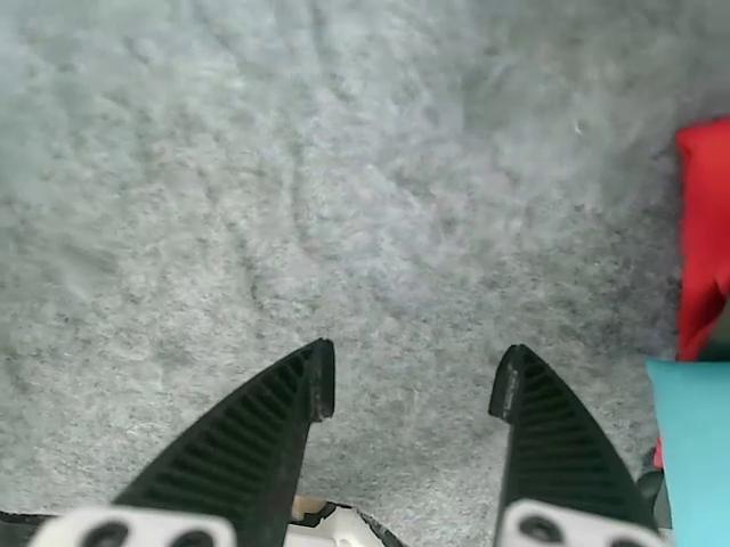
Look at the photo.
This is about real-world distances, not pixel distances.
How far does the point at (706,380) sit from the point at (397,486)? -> Looks like 6.0 inches.
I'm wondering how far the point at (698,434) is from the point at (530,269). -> Around 2.9 inches.
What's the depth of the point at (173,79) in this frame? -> I'd estimate 6.0 inches.
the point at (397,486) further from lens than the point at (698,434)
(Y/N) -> Y
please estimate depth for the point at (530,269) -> Looks like 7.2 inches.
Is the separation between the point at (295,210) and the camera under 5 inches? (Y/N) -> N
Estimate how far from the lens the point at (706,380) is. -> It's about 6.2 inches away.
